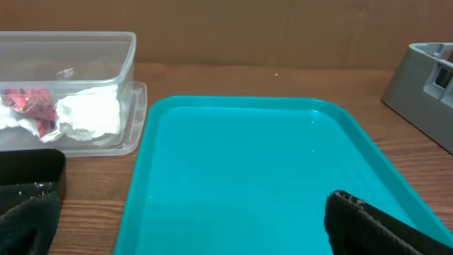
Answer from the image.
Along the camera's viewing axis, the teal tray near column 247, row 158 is 35.4 centimetres out.
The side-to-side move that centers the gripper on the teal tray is 6.7 centimetres to the right.
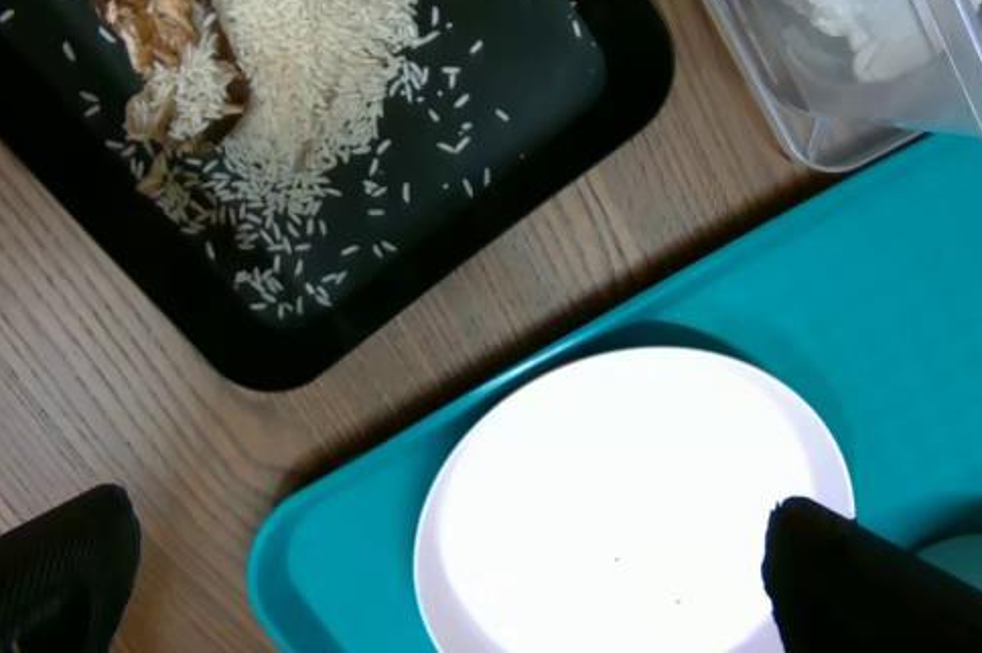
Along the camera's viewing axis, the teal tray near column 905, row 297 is 27.6 centimetres out.
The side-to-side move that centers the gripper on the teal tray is 19.0 centimetres to the right.
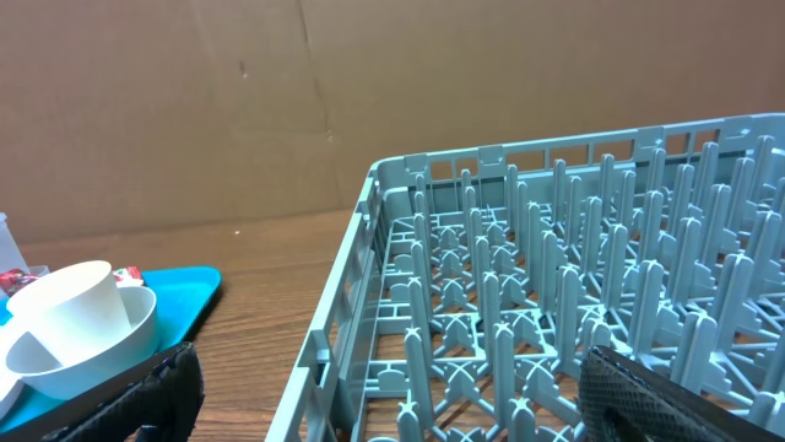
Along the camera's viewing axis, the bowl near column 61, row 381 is 32.0 centimetres out.
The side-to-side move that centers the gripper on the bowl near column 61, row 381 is 26.6 centimetres to the left.
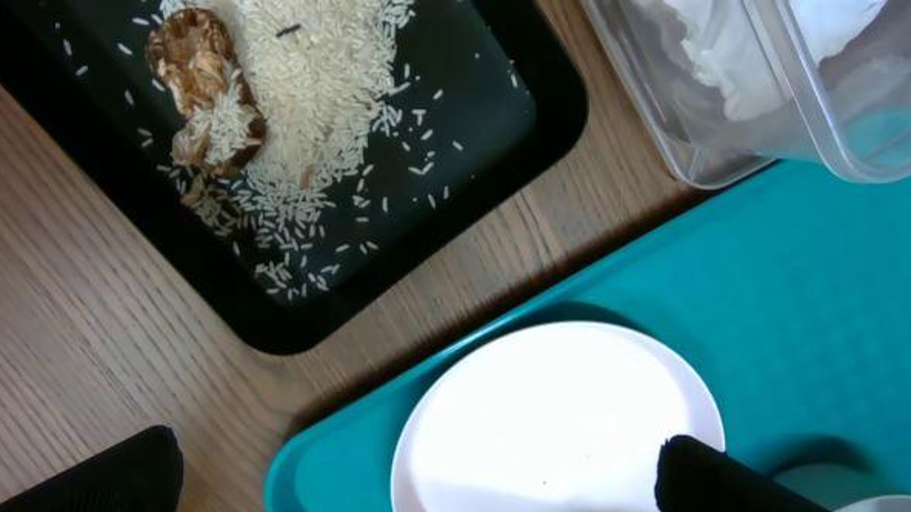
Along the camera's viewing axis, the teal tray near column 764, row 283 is 27.6 centimetres out.
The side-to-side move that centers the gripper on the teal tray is 19.1 centimetres to the right.
